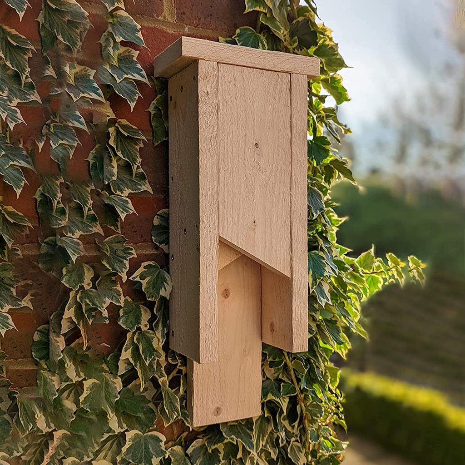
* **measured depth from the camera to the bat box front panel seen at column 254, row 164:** 60.6 cm
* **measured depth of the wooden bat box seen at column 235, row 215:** 59.7 cm
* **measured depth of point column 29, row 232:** 61.1 cm
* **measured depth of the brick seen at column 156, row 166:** 64.7 cm
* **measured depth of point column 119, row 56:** 61.8 cm
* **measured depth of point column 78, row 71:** 60.7 cm
